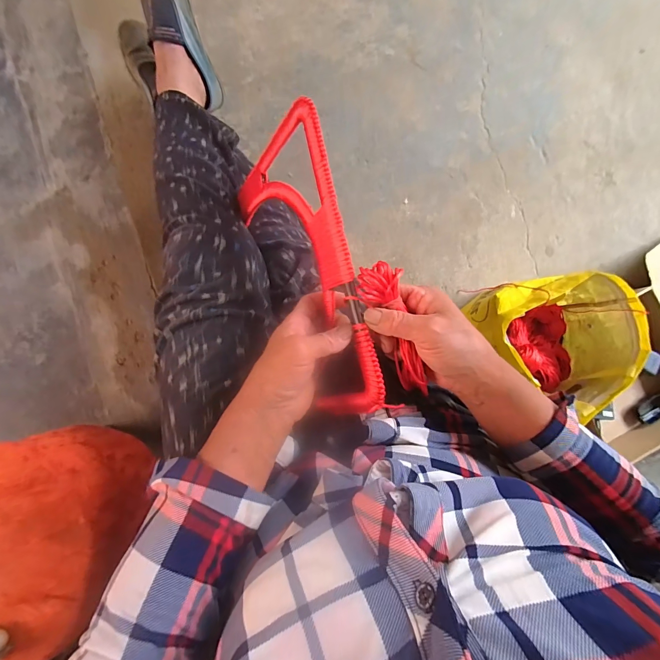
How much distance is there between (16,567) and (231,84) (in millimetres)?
913

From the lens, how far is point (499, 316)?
56.7 cm

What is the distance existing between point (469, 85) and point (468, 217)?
12.35 inches

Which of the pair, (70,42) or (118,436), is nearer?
(118,436)

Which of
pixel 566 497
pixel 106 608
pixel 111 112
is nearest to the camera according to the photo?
pixel 106 608

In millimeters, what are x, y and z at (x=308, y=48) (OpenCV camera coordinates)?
(-48, -620, 743)

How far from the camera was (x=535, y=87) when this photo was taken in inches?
32.07

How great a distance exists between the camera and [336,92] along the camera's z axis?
0.712 meters

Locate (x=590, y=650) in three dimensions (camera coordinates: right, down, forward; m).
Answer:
(0.131, 0.161, 0.169)

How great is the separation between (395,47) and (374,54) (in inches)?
2.16

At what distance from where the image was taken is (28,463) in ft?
1.512

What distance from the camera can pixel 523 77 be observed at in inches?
31.98

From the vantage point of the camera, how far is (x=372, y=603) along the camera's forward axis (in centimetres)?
20.4

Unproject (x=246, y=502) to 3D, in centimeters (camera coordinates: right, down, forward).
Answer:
(-6.8, 14.0, 27.4)

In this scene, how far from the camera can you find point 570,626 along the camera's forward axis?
0.181 meters

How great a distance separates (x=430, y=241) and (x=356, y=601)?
0.714 m

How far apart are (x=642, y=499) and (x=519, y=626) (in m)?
0.184

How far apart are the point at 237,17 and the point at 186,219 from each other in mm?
588

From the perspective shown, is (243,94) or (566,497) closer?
(566,497)

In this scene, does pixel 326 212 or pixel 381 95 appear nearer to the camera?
pixel 326 212

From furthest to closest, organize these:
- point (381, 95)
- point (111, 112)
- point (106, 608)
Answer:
point (381, 95) → point (111, 112) → point (106, 608)

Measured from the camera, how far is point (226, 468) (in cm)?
27.5

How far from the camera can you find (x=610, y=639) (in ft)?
0.569
